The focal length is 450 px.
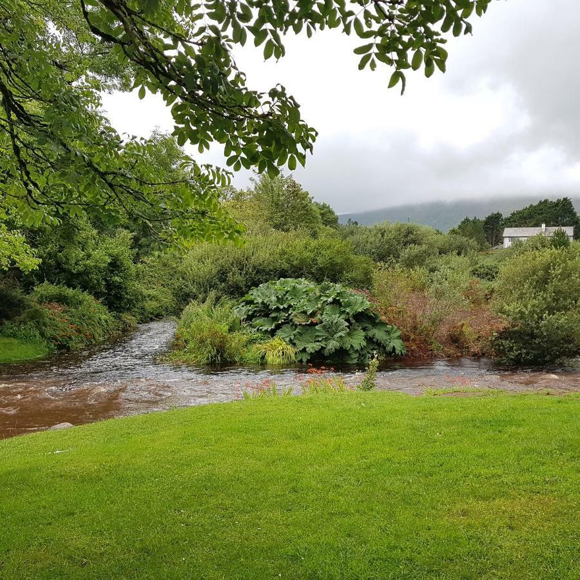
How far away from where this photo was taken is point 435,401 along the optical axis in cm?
759

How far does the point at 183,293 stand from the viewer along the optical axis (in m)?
21.3

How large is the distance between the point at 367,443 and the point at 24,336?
1485cm

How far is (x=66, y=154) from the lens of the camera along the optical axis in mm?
3434

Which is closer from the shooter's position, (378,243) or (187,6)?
(187,6)

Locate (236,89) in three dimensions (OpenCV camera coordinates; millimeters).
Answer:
(-369, -1390, 3113)

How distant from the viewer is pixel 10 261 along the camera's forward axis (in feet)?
48.2

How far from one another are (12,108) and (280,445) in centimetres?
439

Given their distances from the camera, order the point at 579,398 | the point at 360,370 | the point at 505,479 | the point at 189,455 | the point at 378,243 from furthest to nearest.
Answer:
the point at 378,243
the point at 360,370
the point at 579,398
the point at 189,455
the point at 505,479

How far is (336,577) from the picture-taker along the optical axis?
9.85 feet

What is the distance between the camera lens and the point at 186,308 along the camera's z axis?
19.3 m

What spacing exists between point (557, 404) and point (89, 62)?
13.9m

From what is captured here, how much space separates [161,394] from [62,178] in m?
8.14

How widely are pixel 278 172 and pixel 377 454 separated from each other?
3429 mm

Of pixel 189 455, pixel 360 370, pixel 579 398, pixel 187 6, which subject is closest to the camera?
pixel 187 6

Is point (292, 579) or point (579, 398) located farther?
point (579, 398)

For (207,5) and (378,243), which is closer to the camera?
(207,5)

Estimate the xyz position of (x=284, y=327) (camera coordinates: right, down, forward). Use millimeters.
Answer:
(-199, 1368, 16266)

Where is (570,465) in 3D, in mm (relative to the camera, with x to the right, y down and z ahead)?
(2804, 1754, 4477)

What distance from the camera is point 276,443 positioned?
555cm

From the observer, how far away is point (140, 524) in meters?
3.69

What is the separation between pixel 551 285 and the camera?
13906mm

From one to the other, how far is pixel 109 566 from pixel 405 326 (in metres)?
14.3
